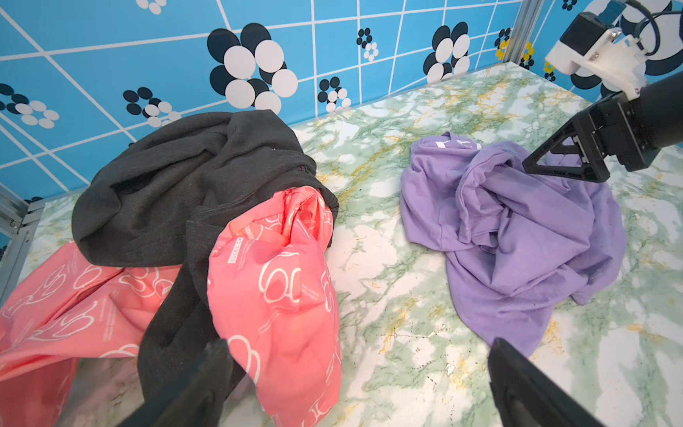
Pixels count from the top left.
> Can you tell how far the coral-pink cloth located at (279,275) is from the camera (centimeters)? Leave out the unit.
19.0
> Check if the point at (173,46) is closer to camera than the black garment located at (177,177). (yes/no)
No.
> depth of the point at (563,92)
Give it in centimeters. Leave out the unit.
60.4
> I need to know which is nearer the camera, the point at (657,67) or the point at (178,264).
point at (178,264)
